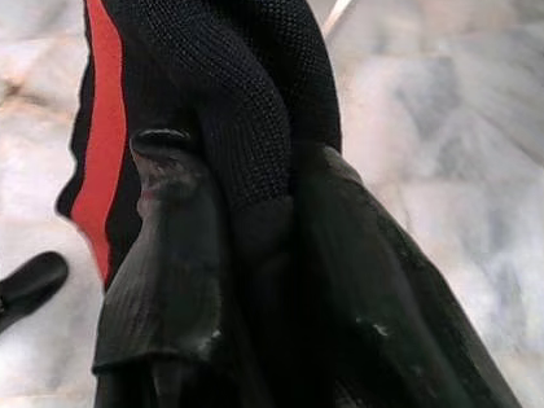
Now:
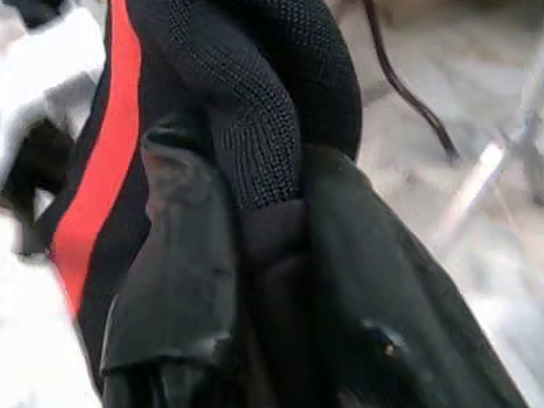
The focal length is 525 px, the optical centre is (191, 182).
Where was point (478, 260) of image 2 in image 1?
[381, 24]
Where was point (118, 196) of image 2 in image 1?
moved
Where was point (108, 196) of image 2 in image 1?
moved
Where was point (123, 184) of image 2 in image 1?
moved
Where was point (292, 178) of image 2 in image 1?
on the gripper
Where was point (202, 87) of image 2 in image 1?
on the gripper
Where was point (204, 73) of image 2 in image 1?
on the gripper
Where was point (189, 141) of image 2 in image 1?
on the gripper
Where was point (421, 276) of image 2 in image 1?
on the gripper
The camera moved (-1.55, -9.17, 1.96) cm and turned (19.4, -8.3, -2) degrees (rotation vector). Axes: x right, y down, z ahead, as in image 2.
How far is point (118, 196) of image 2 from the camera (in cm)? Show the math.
In image 1: it moved, so can't triangulate
Estimated depth ≈ 13.8 cm
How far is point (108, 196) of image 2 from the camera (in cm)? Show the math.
In image 1: it moved, so can't triangulate
Estimated depth ≈ 14.0 cm
